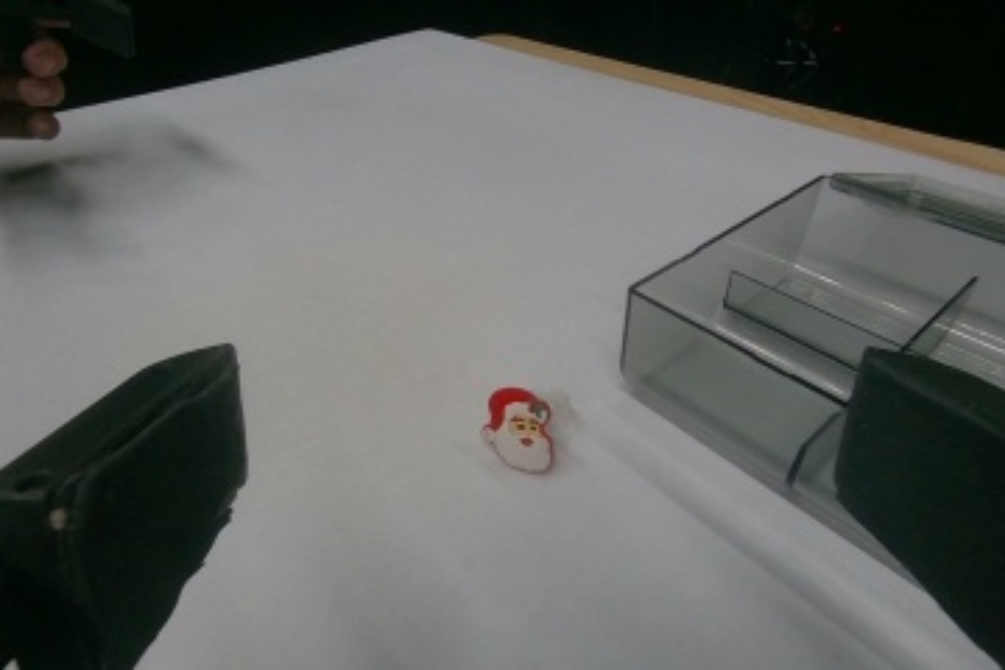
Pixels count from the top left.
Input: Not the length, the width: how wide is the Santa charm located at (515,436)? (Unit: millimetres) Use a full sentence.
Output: To fit around the Santa charm located at (515,436), the fingers should spread 20mm.
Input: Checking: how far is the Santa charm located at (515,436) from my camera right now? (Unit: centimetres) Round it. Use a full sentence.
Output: The camera is separated from the Santa charm located at (515,436) by 18cm.
